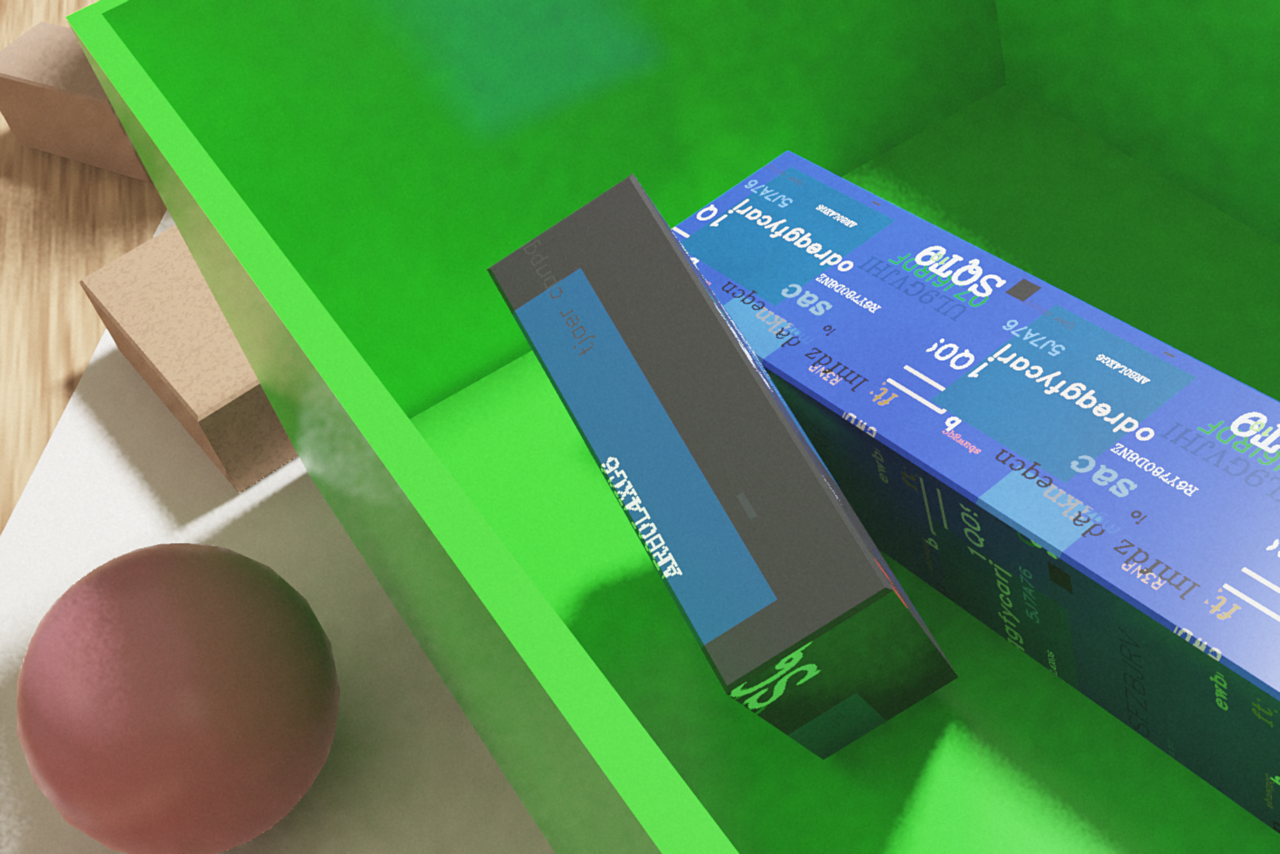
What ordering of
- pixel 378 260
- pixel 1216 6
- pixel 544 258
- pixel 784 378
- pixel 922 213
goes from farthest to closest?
pixel 922 213, pixel 378 260, pixel 1216 6, pixel 784 378, pixel 544 258

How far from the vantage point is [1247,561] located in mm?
277

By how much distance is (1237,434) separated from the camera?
0.296m

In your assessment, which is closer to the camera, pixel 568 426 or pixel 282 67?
pixel 282 67

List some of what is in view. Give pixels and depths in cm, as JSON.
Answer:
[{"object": "box", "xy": [718, 477], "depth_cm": 26.2}]

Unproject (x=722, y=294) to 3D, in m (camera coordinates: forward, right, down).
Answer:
(0.357, 0.016, -0.026)

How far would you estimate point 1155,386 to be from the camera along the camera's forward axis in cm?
30.9

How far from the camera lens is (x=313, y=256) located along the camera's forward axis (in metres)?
0.377

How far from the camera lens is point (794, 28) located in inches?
16.02

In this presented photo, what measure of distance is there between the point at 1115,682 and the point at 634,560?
10.3cm

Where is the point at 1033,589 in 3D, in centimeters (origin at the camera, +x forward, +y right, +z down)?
(30.2, 6.6, 2.7)

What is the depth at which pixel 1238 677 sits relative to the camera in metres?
0.264

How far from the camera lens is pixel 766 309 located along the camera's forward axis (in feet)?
1.148

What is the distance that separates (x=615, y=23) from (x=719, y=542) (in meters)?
0.162

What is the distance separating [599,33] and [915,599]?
0.138 meters

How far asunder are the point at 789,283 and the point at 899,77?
98mm

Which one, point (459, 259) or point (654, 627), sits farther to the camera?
point (459, 259)

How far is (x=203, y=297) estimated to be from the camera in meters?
0.429
